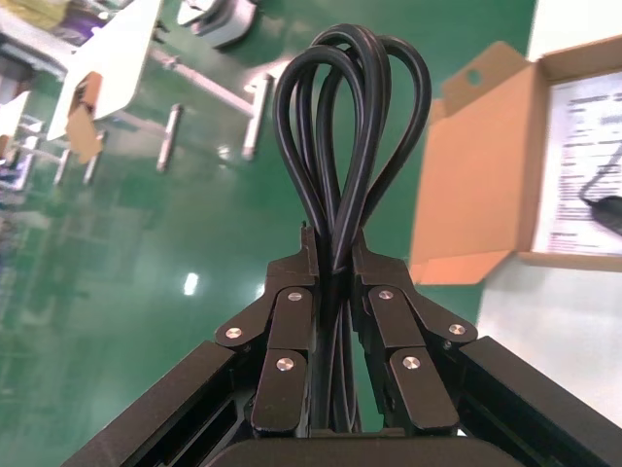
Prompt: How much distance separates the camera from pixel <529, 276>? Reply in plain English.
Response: 48.8 cm or so.

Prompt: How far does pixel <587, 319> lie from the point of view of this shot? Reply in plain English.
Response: About 44.1 cm from the camera.

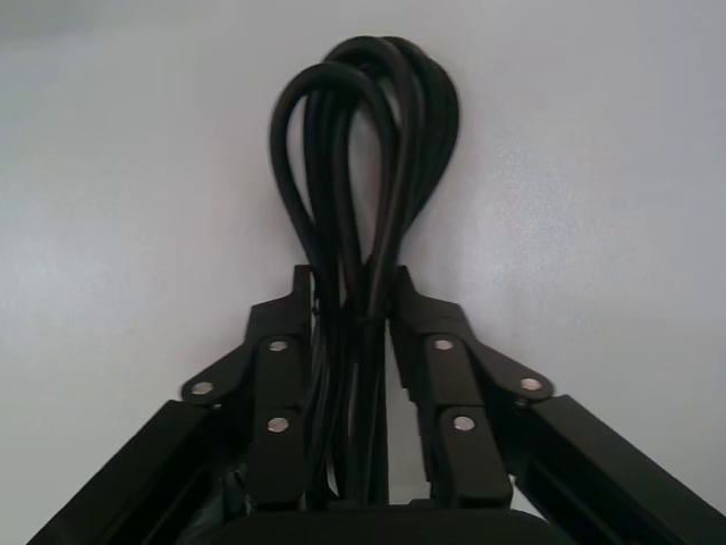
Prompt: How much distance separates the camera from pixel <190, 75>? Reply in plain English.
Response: 18.5 cm or so.

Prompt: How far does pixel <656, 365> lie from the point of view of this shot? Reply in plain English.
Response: About 20.0 cm from the camera.

